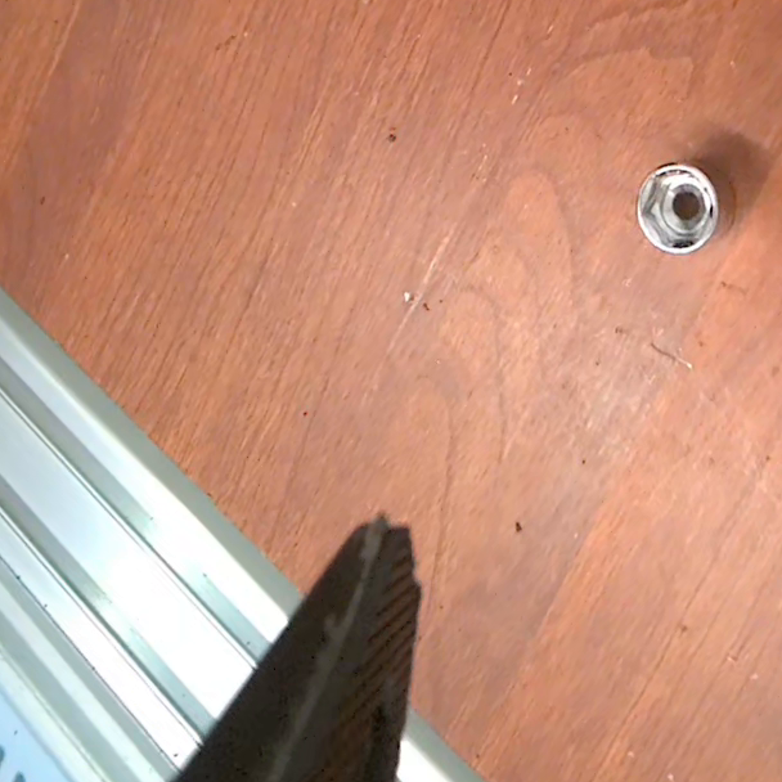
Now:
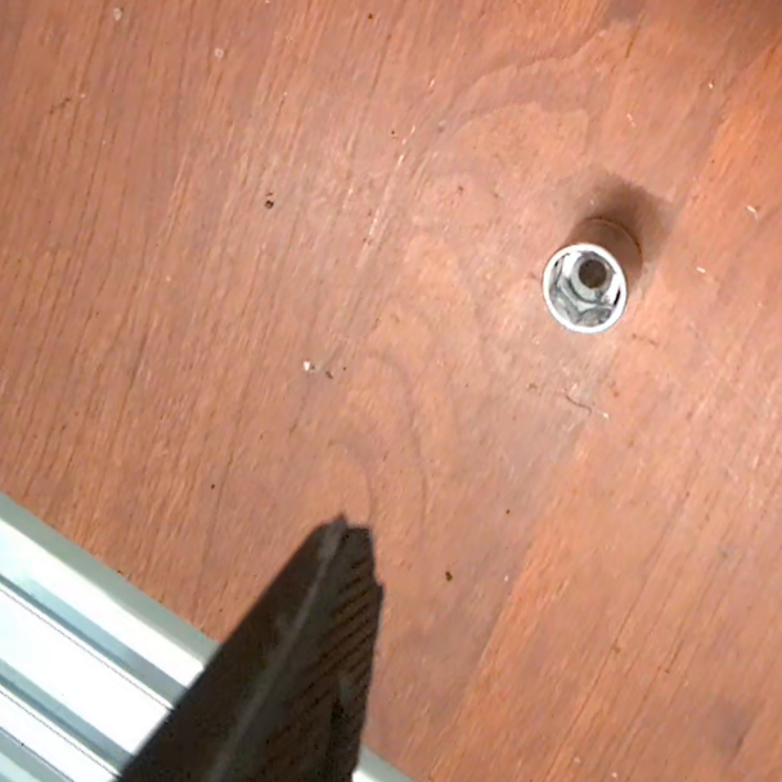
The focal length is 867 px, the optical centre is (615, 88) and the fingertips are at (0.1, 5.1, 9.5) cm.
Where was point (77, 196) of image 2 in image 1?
[227, 125]
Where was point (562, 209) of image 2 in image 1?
[661, 151]
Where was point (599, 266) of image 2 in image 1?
[693, 197]
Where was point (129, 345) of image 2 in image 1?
[250, 267]
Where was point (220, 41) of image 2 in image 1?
out of view
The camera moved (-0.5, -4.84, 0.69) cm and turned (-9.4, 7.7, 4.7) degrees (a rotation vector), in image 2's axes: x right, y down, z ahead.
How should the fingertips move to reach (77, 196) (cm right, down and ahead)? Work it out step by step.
Same point in image 1: (227, 125)
Lens distortion: small
Corrected for the turn = (227, 125) rotated by (9.4, -7.7, -4.7) degrees = (74, 19)
Disparity in y = 19 - 196 = -177 px
Pixels from centre = 19 - 88 = -69 px
Depth = (focal length · move down - pixels from centre · move ahead) / disparity = (867 · (-4.84) - (-69) · 0.69) / (-177) = (-4196.28 - (-47.61)) / (-177) = -4148.67 / (-177) = 23.4 cm
Right of the camera ≈ -14.5 cm
Down from the camera ≈ 2.7 cm
From the fingertips = (right, down, depth) - fingertips = (-14.5, 2.7, 23.4) - (0.1, 5.1, 9.5) = (-14.6, -2.4, 13.9) cm
Would closing now pinch that exact spot? no
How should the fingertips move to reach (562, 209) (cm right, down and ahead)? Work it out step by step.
Same point in image 1: (661, 151)
Lens distortion: small
Corrected for the turn = (661, 151) rotated by (9.4, -7.7, -4.7) degrees = (543, 9)
Disparity in y = 9 - 209 = -200 px
Pixels from centre = 9 - 88 = -79 px
Depth = (focal length · move down - pixels from centre · move ahead) / disparity = (867 · (-4.84) - (-79) · 0.69) / (-200) = (-4196.28 - (-54.51)) / (-200) = -4141.77 / (-200) = 20.7 cm
Right of the camera ≈ -1.3 cm
Down from the camera ≈ 2.7 cm
From the fingertips = (right, down, depth) - fingertips = (-1.3, 2.7, 20.7) - (0.1, 5.1, 9.5) = (-1.4, -2.4, 11.2) cm
Would closing now pinch that exact spot? no
